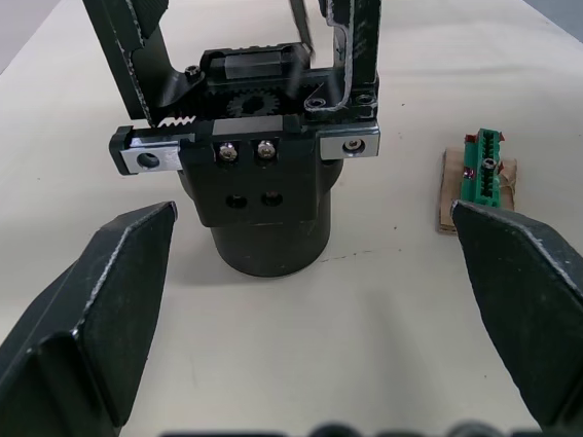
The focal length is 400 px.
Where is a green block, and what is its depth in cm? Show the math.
Pixel: (480, 185)
Edge pixels: (464, 166), (499, 168)
Apparent size = sqrt((499 - 464)^2 + (168 - 166)^2) = 35 px
True size ≈ 1.3 cm
Depth = focal length * true size / apparent size = 400 * 1.3 / 35 = 14.9 cm
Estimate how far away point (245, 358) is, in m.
0.126
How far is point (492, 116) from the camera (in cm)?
20.2
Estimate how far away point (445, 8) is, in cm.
30.3
